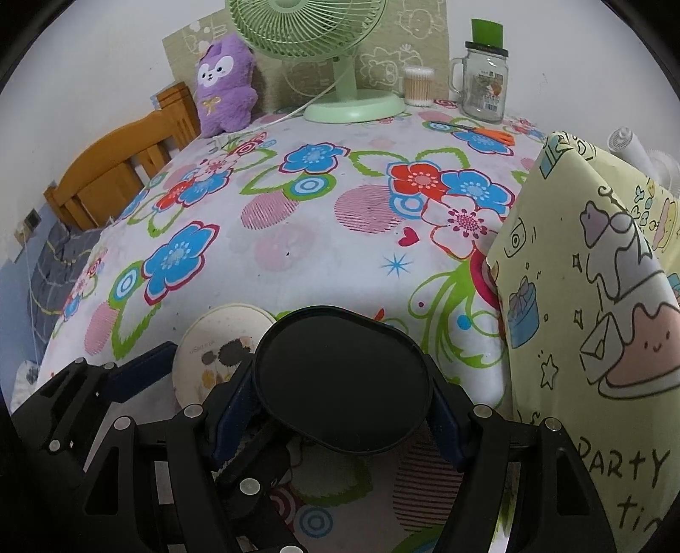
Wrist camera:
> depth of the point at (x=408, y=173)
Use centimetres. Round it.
Roughly 22 cm
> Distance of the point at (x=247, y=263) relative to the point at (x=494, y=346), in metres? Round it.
Roughly 0.17 m
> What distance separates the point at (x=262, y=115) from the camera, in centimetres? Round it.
Roughly 44 cm
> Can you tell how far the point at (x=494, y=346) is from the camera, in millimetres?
Roughly 121 mm
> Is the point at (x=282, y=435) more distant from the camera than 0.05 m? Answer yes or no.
Yes
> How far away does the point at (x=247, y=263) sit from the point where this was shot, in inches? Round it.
Roughly 7 in
